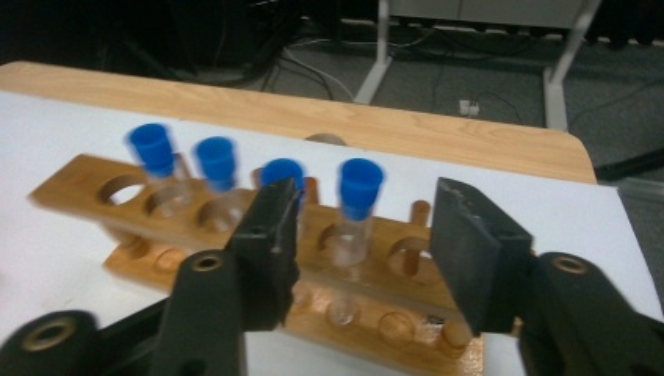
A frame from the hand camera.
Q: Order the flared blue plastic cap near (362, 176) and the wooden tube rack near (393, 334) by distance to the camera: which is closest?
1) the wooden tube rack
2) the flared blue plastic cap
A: 2)
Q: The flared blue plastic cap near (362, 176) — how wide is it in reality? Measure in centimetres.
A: 1.3cm.
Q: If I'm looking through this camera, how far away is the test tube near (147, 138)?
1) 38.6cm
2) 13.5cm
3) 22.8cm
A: 2)
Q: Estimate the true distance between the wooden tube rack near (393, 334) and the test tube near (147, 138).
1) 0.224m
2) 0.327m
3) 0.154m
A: 3)
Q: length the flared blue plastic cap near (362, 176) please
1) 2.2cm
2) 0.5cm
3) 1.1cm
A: 1)
